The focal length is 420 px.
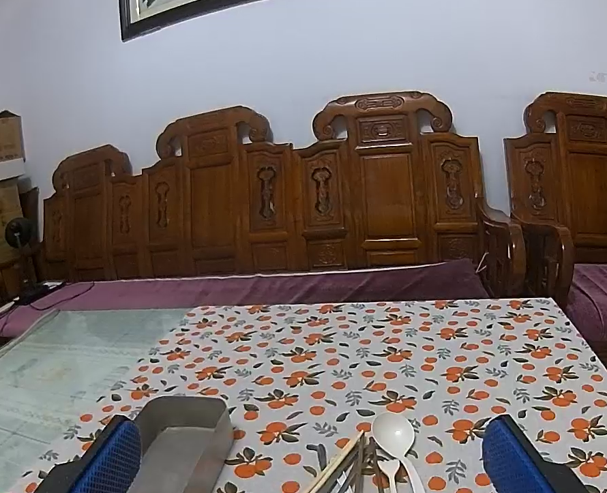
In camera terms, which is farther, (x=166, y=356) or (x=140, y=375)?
(x=166, y=356)

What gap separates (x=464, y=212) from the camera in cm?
145.6

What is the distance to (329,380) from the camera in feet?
2.064

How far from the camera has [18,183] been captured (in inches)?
81.29

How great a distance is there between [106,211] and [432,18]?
5.480 feet

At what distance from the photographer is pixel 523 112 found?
1.405 meters

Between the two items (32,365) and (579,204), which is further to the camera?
(579,204)

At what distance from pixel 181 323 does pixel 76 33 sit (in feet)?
5.990

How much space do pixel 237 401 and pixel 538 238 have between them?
87.5cm

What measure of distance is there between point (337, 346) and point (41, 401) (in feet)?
1.899

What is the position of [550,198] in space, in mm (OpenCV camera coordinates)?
(913, -206, 1373)

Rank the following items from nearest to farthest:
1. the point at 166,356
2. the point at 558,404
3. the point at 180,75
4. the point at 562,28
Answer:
1. the point at 558,404
2. the point at 166,356
3. the point at 562,28
4. the point at 180,75

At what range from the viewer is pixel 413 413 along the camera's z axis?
52.1cm

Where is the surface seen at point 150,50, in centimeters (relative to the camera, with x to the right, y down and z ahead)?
(-70.4, -93.4, 171.8)

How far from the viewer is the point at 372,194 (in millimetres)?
1549

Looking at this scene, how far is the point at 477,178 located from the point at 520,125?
0.293 m

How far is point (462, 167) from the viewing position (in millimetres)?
1460

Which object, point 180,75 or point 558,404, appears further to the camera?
point 180,75

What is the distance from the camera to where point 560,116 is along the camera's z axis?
52.48 inches

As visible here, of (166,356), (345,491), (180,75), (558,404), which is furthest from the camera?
(180,75)

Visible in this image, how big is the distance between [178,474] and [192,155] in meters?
1.489

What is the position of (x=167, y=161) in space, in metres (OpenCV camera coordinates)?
(-0.599, -0.386, 1.777)

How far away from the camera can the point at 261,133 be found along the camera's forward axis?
1.662 m
